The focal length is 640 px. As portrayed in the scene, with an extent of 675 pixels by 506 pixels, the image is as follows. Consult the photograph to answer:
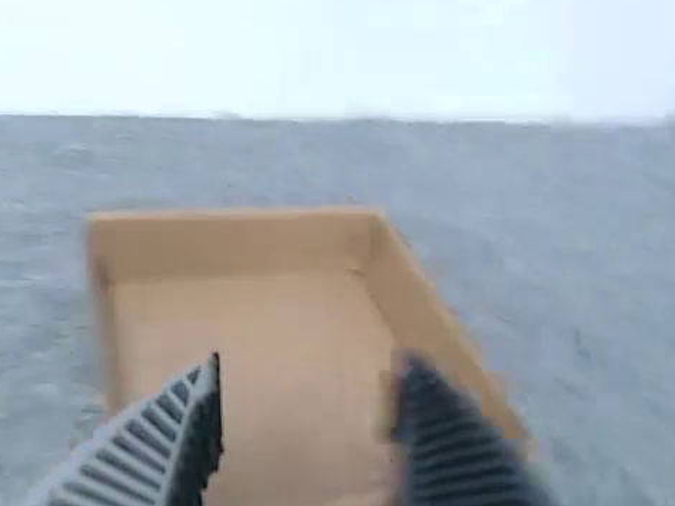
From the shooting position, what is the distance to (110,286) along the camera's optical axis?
1.048 ft

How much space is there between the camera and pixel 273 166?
17.34 inches

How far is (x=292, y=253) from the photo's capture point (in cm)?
35.3

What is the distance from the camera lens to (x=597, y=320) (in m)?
0.40

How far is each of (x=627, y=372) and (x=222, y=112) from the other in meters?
0.34

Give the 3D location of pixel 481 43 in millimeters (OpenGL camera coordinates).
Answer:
(120, 176, -563)

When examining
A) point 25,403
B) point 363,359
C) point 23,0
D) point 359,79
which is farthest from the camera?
point 359,79

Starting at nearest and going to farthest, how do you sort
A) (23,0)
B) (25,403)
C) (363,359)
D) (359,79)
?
(25,403) < (363,359) < (23,0) < (359,79)

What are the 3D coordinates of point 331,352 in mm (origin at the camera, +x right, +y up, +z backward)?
(-3, -49, -317)

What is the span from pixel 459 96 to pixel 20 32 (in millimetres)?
357

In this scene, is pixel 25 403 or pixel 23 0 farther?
pixel 23 0

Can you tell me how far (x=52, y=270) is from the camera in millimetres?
315

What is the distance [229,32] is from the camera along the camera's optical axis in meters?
0.48

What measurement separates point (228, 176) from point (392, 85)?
0.661ft

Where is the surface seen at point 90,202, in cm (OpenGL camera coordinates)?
(-14.1, 2.9, -36.5)

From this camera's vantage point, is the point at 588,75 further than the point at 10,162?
Yes

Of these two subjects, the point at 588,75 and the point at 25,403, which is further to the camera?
the point at 588,75

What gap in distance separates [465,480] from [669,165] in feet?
1.84

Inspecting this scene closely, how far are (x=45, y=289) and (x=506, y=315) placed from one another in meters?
0.25

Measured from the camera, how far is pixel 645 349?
0.39m

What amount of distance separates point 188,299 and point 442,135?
27.7 cm

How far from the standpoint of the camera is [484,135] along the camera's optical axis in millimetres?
536

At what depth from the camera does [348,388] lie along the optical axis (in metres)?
0.30
